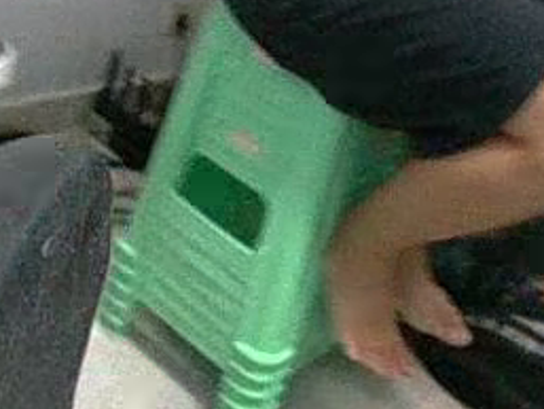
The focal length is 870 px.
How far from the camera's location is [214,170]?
3.738 ft

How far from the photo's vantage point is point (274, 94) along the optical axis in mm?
1052

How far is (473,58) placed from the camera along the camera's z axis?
2.791ft

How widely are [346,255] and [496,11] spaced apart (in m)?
0.373

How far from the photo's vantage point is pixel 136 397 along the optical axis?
121.0 cm

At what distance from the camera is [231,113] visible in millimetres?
1101

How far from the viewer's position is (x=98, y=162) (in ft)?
0.310

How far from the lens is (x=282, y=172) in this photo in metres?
1.066

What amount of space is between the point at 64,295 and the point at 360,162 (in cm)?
98.7

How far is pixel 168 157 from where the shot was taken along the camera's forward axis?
1175 mm

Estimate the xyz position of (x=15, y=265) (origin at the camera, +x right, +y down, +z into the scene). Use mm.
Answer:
(-21, 5, 72)

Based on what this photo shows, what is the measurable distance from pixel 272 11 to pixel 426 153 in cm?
23.3

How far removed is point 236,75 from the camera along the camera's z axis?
3.566ft

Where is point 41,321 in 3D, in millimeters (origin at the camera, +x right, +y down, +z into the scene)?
(-20, 10, 79)

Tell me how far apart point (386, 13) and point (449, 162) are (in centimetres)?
17.4

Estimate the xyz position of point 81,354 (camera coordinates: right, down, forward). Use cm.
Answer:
(-2.0, 1.6, 9.5)
